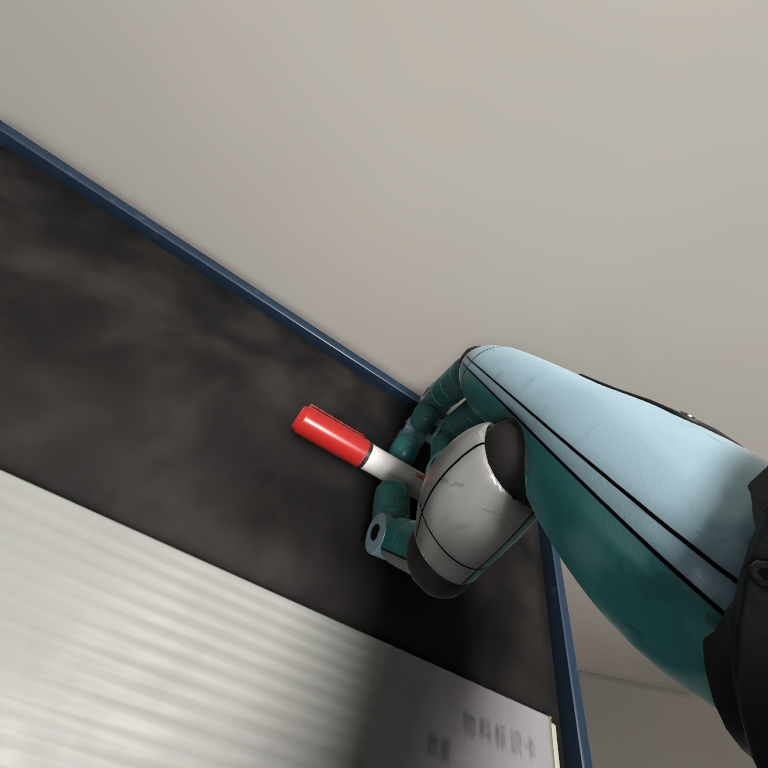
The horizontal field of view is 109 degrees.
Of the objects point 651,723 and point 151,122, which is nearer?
point 151,122

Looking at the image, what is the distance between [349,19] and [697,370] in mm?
243

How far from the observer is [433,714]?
0.424 feet

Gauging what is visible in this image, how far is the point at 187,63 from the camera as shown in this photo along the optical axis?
0.130m

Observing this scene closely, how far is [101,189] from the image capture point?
184mm

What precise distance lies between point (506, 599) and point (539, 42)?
284mm

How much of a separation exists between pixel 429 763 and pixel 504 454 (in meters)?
0.152

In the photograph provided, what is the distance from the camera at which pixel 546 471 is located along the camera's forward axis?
66 millimetres

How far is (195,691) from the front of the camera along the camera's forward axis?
0.098m

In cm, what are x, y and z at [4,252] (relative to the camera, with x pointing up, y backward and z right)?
(7.0, -14.4, -20.1)

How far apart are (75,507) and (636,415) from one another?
18.9 centimetres

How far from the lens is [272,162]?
0.484ft

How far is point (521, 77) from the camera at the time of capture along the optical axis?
4.12 inches

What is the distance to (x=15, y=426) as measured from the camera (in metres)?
0.113

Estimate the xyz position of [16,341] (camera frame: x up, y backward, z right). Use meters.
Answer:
(0.020, -0.128, -0.172)

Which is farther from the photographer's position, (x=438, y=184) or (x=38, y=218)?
(x=38, y=218)

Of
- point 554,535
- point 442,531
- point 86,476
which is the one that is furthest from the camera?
point 86,476

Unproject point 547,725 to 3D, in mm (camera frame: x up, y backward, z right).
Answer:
(-190, -152, 91)

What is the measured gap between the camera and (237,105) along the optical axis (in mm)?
135

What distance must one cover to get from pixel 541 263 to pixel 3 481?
0.820 feet

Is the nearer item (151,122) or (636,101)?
(636,101)

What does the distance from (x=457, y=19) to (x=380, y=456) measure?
19.4cm

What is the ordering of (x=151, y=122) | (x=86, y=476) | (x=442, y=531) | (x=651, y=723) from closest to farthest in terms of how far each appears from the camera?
1. (x=442, y=531)
2. (x=86, y=476)
3. (x=151, y=122)
4. (x=651, y=723)
